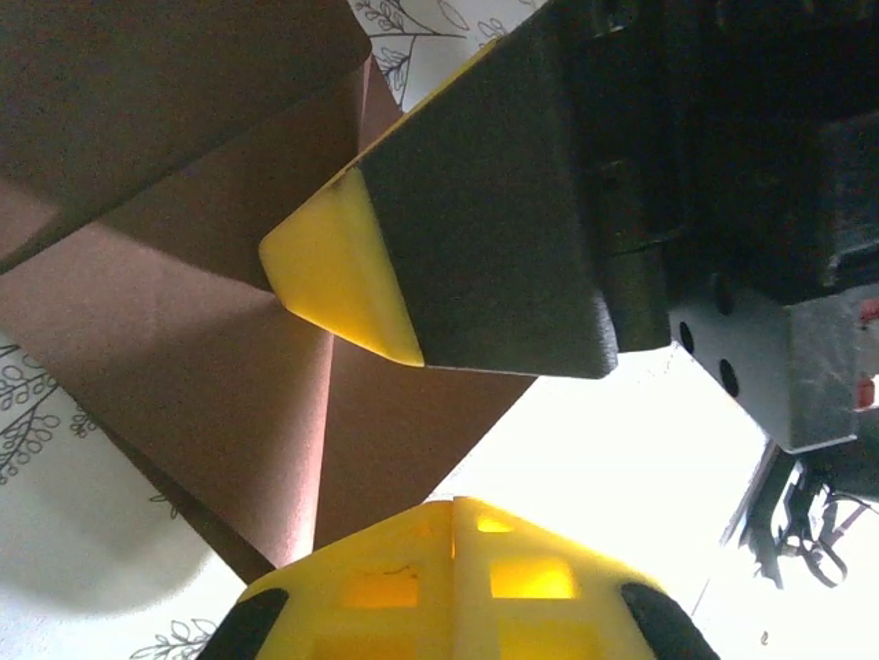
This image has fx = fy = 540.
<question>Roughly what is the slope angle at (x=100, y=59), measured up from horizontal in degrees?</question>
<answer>0°.</answer>
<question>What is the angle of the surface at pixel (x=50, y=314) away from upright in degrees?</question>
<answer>89°.</answer>
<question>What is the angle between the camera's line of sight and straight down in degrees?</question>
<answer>40°.</answer>
